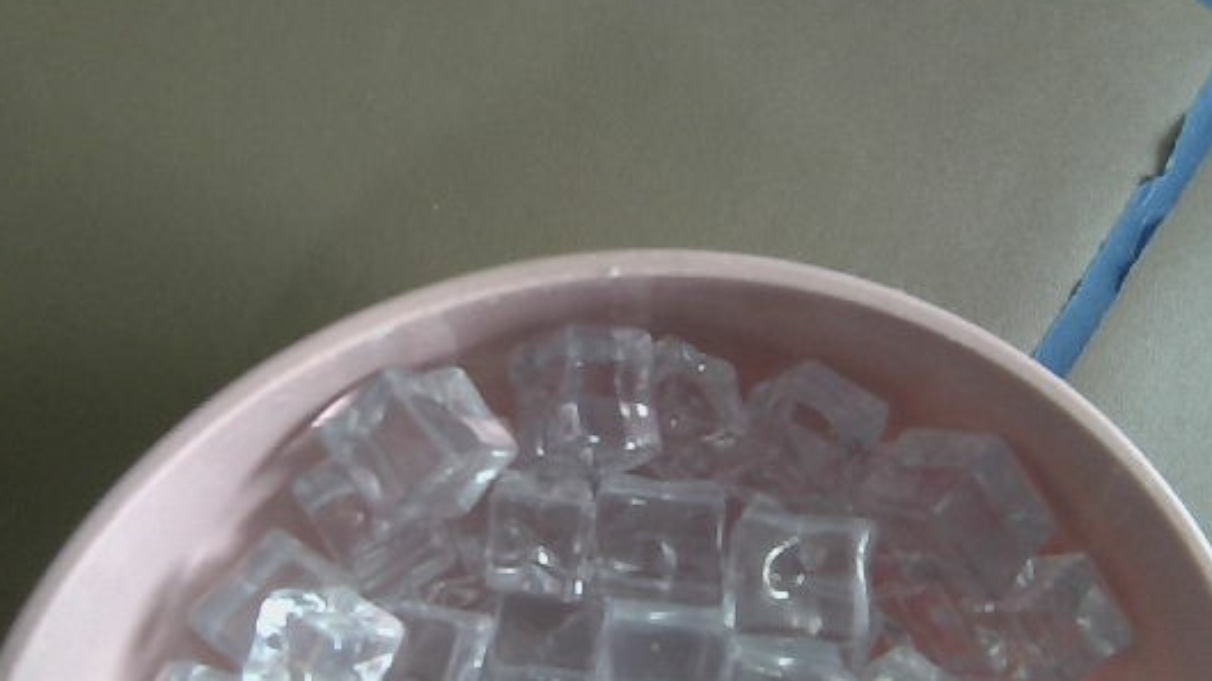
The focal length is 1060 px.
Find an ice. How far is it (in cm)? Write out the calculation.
Position in the image: (658, 528)
Opposite edges: (593, 534), (721, 545)
Apparent size = sqrt((721 - 593)^2 + (545 - 534)^2) = 128 px
Physical size ≈ 2.4 cm
Distance = focal length * physical size / apparent size = 1060 * 2.4 / 128 = 19.9 cm
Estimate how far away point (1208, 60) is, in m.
0.253
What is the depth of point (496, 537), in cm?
19.2
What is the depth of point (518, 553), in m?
0.193
